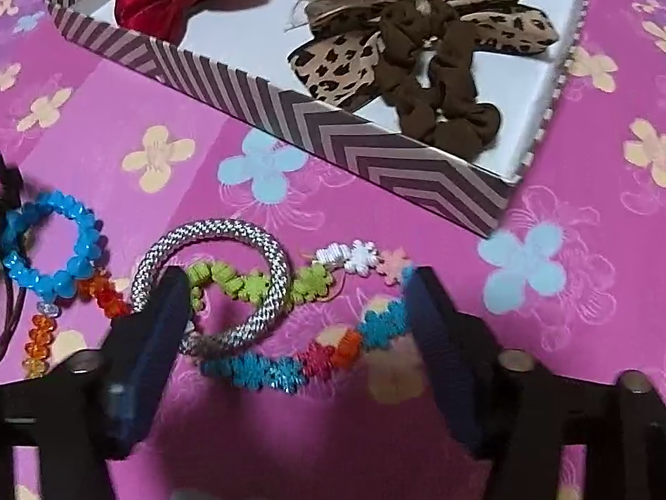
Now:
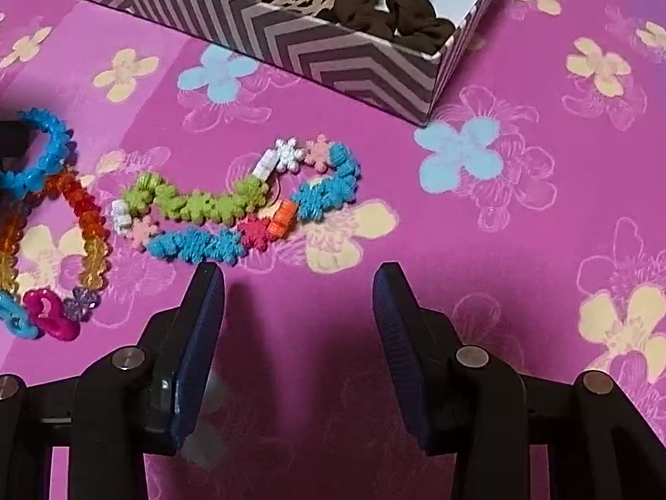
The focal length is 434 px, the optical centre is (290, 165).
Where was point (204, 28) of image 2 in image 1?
[245, 111]
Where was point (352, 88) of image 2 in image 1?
[414, 195]
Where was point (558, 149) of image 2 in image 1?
[618, 255]
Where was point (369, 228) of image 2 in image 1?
hidden
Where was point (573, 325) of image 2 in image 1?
hidden
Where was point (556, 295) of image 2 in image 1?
hidden
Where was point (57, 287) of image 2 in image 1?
hidden
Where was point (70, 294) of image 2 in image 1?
hidden
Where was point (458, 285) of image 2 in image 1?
hidden
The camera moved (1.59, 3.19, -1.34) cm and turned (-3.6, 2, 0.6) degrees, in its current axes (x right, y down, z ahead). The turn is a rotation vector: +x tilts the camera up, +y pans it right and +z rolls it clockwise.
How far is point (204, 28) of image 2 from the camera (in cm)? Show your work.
Match in image 1: (245, 111)
Lens distortion: too large to triangulate
Depth ≈ 20.4 cm
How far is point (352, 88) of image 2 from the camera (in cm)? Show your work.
Match in image 1: (414, 195)
Lens distortion: small
Without the rotation = (414, 195) rotated by (3.6, -2, -0.6) degrees = (398, 166)
Shift in y = 166 − 88 = 78 px
Pixels from centre = 166 − 165 = 1 px
Depth = (focal length × move down − pixels from centre × move ahead) / shift = (434 × 3.19 − 1 × (-1.34)) / 78 = (1384.46 − (-1.34)) / 78 = 1385.8 / 78 = 17.8 cm
